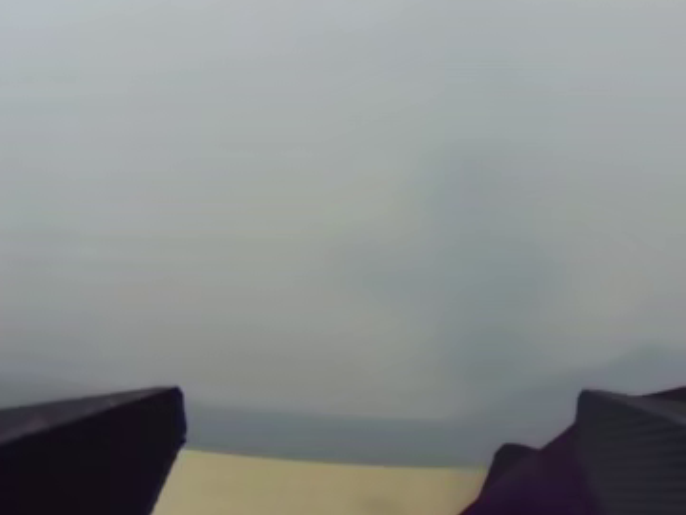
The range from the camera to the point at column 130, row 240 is 0.56 meters.
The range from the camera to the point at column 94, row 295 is 0.60 meters.
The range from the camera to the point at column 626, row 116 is 0.45 meters.
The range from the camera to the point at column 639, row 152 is 0.46 meters.
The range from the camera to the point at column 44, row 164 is 0.53 meters.
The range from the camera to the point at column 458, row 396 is 0.61 meters.
